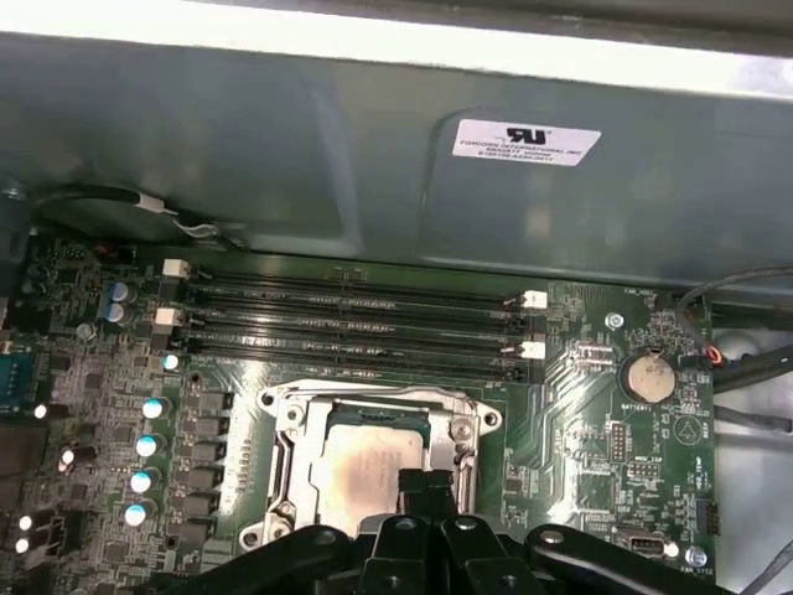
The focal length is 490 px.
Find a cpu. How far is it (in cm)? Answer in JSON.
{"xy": [361, 466], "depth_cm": 19.5}
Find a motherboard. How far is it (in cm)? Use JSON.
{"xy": [582, 434], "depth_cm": 20.6}
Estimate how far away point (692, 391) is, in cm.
21.0
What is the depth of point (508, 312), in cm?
20.9
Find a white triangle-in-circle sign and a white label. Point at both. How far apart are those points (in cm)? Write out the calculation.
White triangle-in-circle sign: pixel (688, 427), depth ~ 20.8 cm
White label: pixel (527, 141), depth ~ 10.9 cm
Difference in the image plane ~ 13.1 cm
Depth difference = 20.8 - 10.9 = 9.9 cm
Straight-line distance = sqrt(difference in the image plane**2 + depth difference**2) = sqrt(13.1**2 + 9.9**2) = 16.4 cm
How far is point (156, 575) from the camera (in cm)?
19.3
